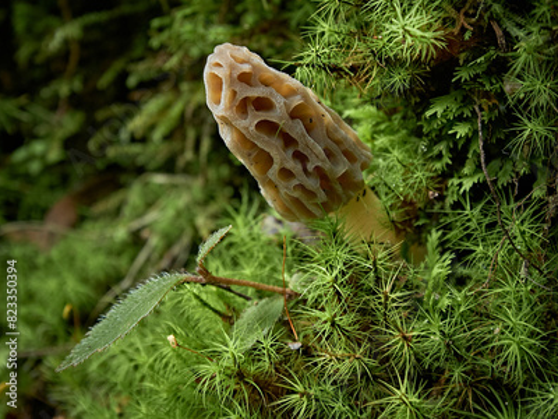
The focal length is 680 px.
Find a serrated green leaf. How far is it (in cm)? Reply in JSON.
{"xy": [123, 317], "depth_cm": 20.4}
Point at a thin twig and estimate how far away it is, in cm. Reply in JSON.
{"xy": [494, 192], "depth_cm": 21.4}
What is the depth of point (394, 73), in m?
0.228
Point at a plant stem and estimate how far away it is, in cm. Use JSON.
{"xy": [237, 282], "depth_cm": 22.2}
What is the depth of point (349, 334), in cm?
21.1
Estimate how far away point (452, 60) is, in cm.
23.1
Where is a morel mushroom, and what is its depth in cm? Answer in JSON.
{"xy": [290, 141], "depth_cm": 21.9}
